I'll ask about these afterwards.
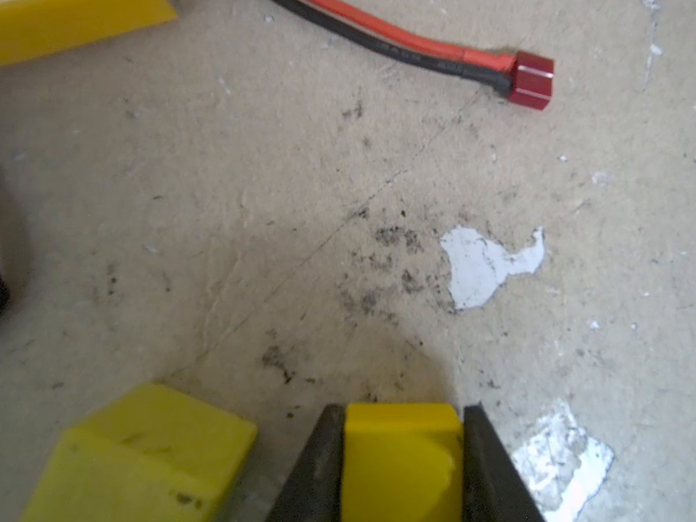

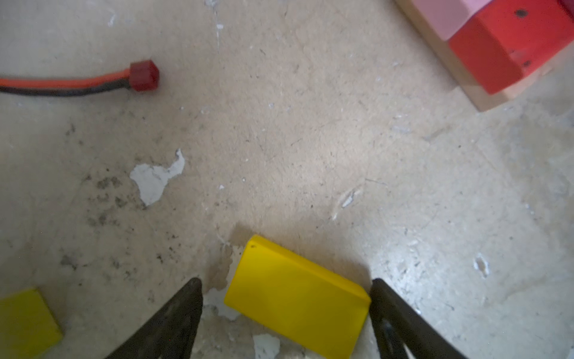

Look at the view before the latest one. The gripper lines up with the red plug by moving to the right.
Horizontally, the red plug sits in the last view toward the left.
